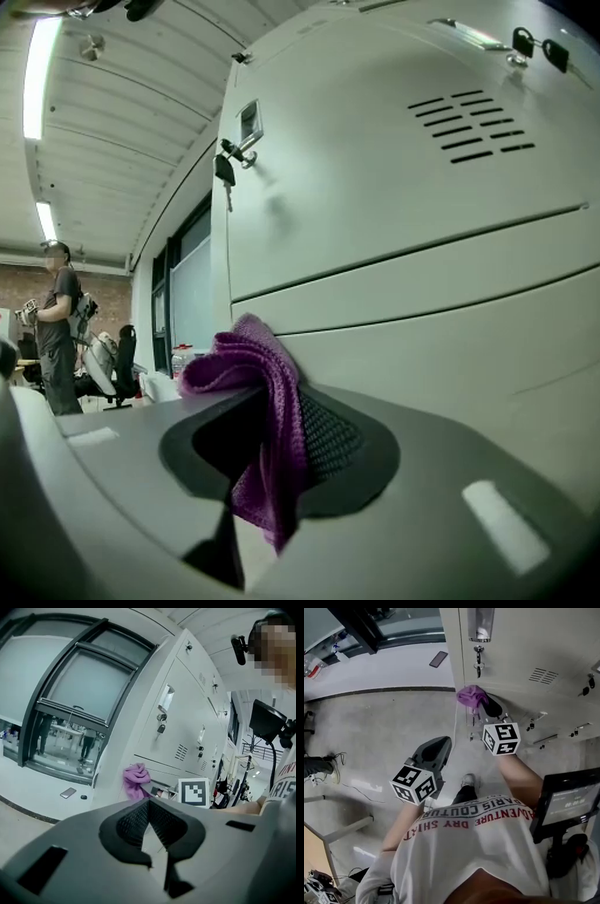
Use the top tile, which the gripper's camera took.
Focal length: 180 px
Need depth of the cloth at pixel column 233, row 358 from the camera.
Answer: ~4.2 inches
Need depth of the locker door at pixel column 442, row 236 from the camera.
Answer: ~2.8 inches
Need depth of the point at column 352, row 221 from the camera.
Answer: ~3.7 inches
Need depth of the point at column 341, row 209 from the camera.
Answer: ~3.8 inches
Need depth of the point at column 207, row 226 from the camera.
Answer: ~72.5 inches
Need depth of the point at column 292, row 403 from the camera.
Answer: ~3.8 inches
